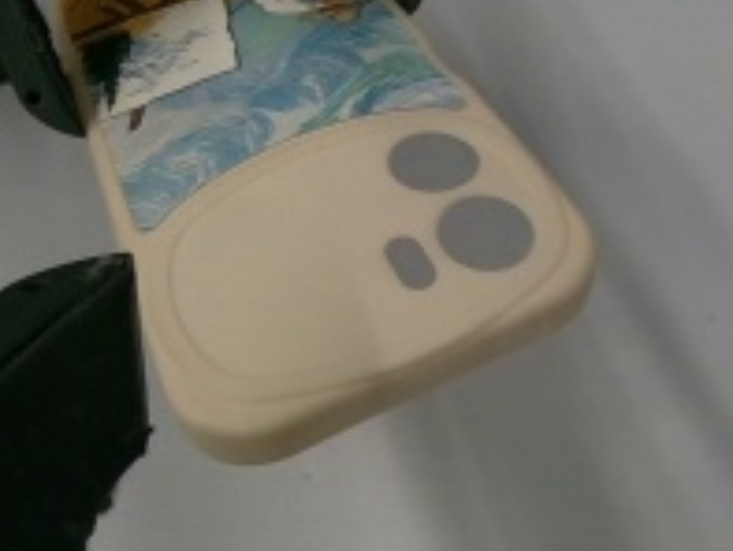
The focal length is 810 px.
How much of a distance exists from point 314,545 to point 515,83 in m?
0.184

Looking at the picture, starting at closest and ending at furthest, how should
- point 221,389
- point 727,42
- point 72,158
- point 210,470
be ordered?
point 221,389
point 210,470
point 727,42
point 72,158

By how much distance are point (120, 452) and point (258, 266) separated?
6.9cm

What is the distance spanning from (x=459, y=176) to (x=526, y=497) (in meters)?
0.106

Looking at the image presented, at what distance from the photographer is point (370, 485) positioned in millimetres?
235

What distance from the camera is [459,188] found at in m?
0.155

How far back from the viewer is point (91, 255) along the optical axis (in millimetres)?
312

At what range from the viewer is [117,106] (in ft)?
0.615

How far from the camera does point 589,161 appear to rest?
0.280 meters

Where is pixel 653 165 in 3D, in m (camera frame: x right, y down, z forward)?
(0.100, -0.038, 0.272)

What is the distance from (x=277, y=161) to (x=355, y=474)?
0.354ft

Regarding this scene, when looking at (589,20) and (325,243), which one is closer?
(325,243)

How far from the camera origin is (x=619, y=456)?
8.69 inches

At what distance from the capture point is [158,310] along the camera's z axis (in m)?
0.150

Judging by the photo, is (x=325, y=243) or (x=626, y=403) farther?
(x=626, y=403)

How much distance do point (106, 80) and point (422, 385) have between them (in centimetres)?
11.1

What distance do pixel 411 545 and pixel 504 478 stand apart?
0.031m

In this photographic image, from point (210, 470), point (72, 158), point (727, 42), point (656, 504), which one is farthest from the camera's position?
point (72, 158)

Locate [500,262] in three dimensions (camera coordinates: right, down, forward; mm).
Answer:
(24, -2, 143)

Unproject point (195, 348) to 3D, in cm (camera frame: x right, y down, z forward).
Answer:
(-2.9, 1.2, 14.3)

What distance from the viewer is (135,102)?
0.187m

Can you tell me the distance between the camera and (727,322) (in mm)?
234

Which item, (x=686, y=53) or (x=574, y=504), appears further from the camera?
(x=686, y=53)
